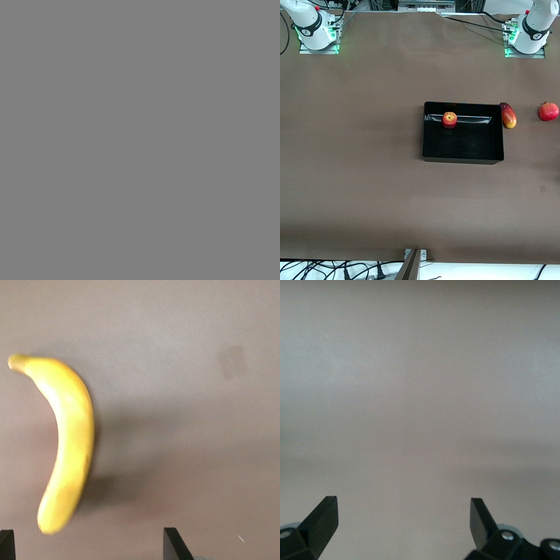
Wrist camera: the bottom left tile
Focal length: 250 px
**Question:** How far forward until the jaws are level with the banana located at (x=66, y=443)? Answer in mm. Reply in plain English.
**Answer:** The axial distance from the jaws to the banana located at (x=66, y=443) is 80 millimeters.

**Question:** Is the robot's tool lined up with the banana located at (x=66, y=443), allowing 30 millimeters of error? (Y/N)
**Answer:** N

